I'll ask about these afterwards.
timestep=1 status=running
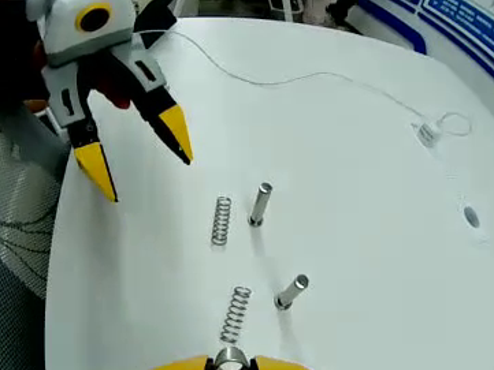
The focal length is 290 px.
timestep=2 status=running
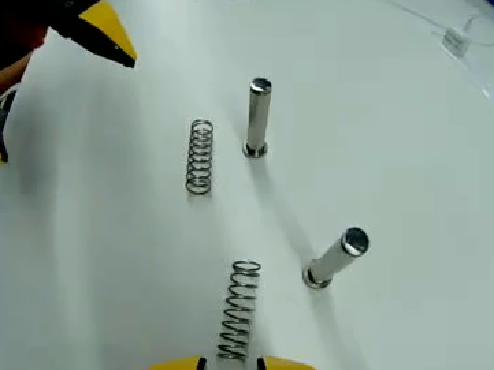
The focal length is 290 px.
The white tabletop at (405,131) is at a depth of 21.5 centimetres.
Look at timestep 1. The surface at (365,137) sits 43.8 centimetres from the camera.
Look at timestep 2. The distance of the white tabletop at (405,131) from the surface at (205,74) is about 17.6 centimetres.
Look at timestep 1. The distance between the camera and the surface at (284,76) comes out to 52.1 centimetres.
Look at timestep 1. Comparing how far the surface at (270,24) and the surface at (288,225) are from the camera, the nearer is the surface at (288,225).
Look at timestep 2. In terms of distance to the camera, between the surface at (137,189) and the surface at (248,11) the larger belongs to the surface at (248,11).
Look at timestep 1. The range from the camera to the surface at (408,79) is 65.5 centimetres.
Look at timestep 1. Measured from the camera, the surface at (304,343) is 23.1 centimetres away.
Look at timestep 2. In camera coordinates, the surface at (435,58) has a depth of 29.9 centimetres.
